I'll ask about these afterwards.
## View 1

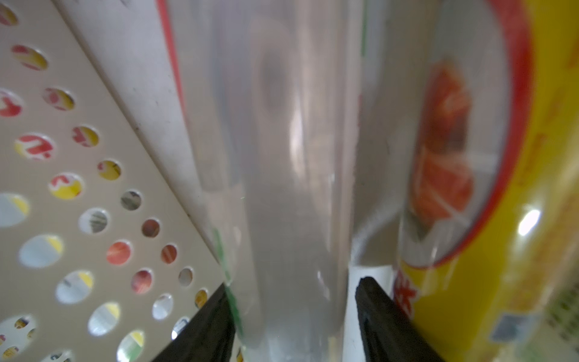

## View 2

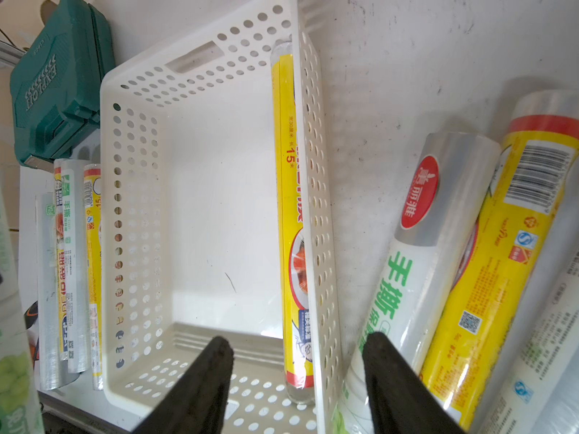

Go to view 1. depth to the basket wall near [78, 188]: 3.2 inches
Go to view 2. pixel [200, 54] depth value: 10.1 inches
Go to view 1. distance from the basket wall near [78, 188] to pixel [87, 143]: 0.7 inches
